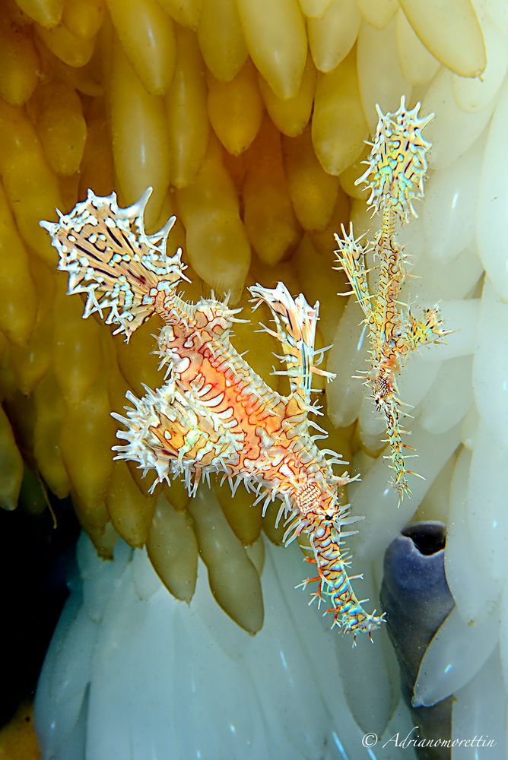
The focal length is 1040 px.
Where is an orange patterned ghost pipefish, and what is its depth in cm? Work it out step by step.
Pixel: (214, 387)
Opposite edges: (80, 205), (382, 619)
Apparent span = √((382 - 80)² + (619 - 205)²) = 512 px
Physical span ≈ 9.0 cm
Distance = focal length × physical span / apparent span = 1040 × 9.0 / 512 = 18.3 cm
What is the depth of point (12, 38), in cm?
19.1
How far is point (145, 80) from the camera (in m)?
0.184
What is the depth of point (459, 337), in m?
0.204
